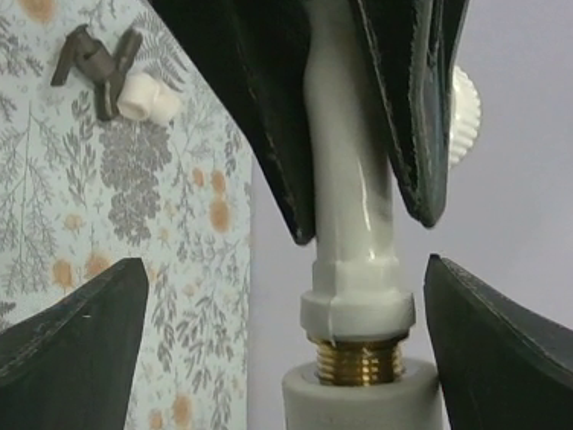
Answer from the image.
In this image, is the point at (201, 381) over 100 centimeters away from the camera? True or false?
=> False
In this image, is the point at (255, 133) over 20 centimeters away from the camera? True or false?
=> False
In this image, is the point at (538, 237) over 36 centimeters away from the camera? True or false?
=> True
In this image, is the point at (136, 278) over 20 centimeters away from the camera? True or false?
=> False
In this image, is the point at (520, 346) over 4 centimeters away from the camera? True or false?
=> True
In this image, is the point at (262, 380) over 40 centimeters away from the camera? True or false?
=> True
